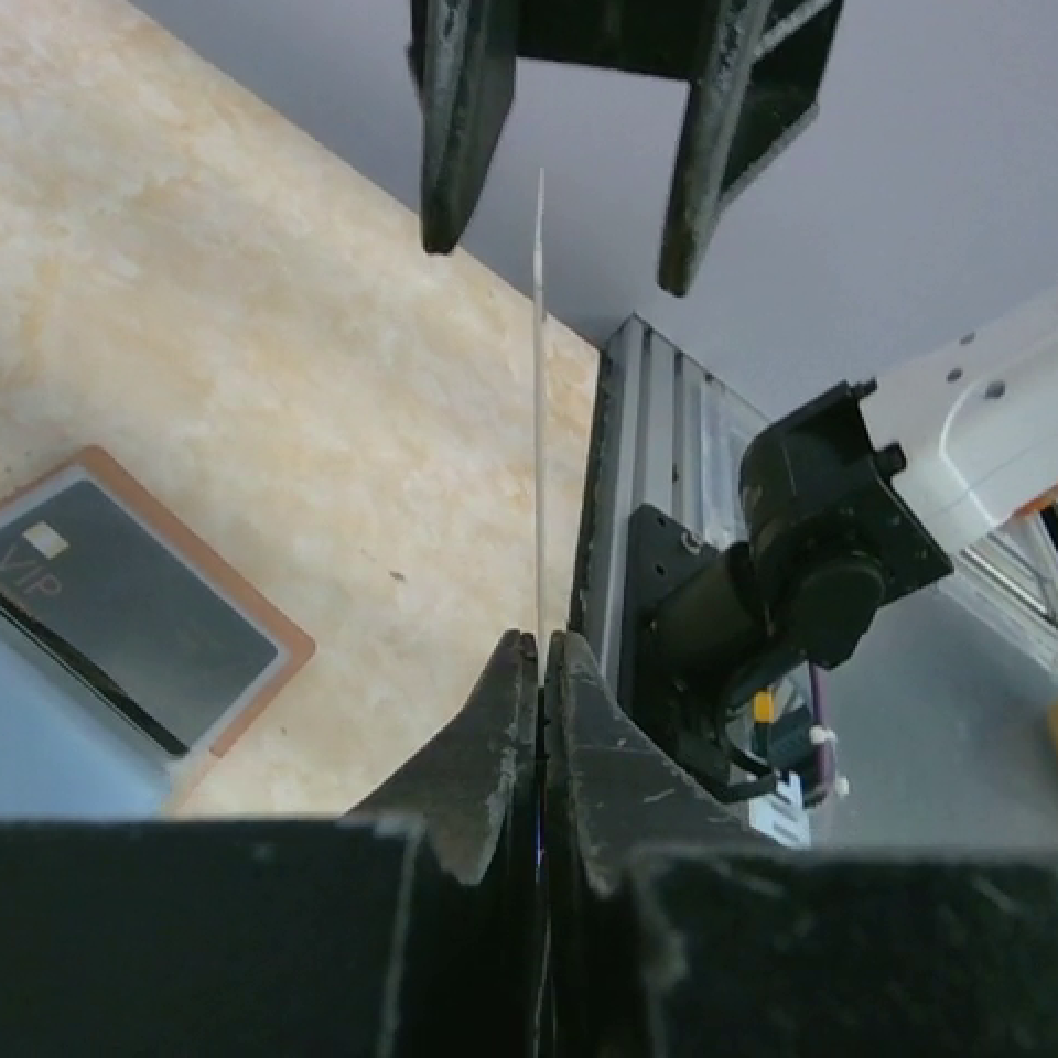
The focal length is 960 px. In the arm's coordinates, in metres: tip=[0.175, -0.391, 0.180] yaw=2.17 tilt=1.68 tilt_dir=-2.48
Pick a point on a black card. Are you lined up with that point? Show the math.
Black card: pixel (76, 571)
Where the gripper would land if it went straight down: (180, 1003)
Error right in the picture ≈ -0.068 m
Error up in the picture ≈ 0.108 m
Picture right, in the arm's axes = (cos(yaw), sin(yaw)) = (cos(2.17), sin(2.17)) = (-0.564, 0.826)
Picture up, in the arm's axes = (-sin(yaw), cos(yaw)) = (-0.826, -0.564)
Move = error right * picture right + error up * picture up = -0.068 * (-0.564, 0.826) + 0.108 * (-0.826, -0.564) = (-0.051, -0.117) m
Target = tip + move = (0.175, -0.391) + (-0.051, -0.117) = (0.124, -0.508) m
Distance to move = sqrt((-0.051)^2 + (-0.117)^2) = 0.128 m
Lined up (within 0.02 m)? 0.128 >= 0.02, so no
